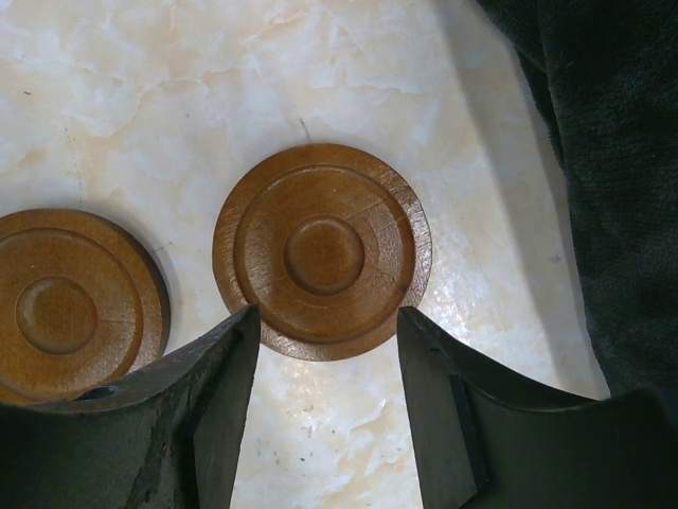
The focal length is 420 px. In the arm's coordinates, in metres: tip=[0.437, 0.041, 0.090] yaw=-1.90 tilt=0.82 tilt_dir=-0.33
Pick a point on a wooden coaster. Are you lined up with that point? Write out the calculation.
Wooden coaster: at (323, 235)
Spot straight below the gripper: (330, 290)
Gap right in the image: about -0.004 m
Gap up in the image: about 0.027 m
Image right, in the arm's axes = (cos(yaw), sin(yaw)) = (cos(-1.90), sin(-1.90)) = (-0.323, -0.946)
Image up, in the arm's axes = (-sin(yaw), cos(yaw)) = (0.946, -0.323)
Move = gap right * image right + gap up * image up = -0.004 * (-0.323, -0.946) + 0.027 * (0.946, -0.323) = (0.027, -0.005) m
Target = tip + move = (0.437, 0.041) + (0.027, -0.005) = (0.464, 0.036) m
Distance to move = sqrt(0.027^2 + (-0.005)^2) = 0.027 m
Lined up (within 0.02 m)? 0.027 >= 0.02, so no
